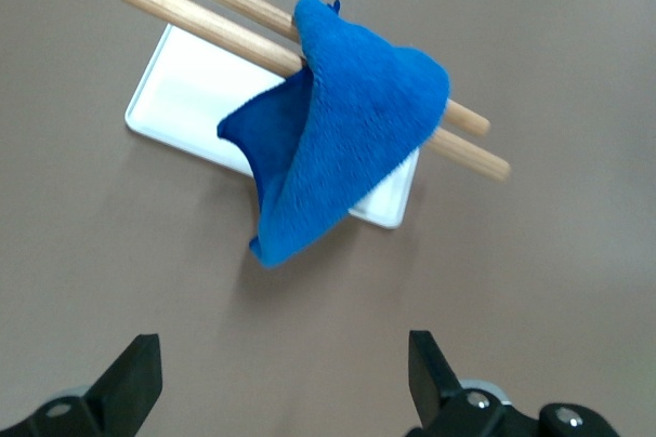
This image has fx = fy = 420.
Straight-line distance, gripper fingertips to the tray near x=185, y=96 (centimeters)? Format: JSON
Answer: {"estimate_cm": 23}
Straight-line distance, gripper fingertips to the towel near x=353, y=123 (centimeters)? Format: JSON
Answer: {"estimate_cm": 10}
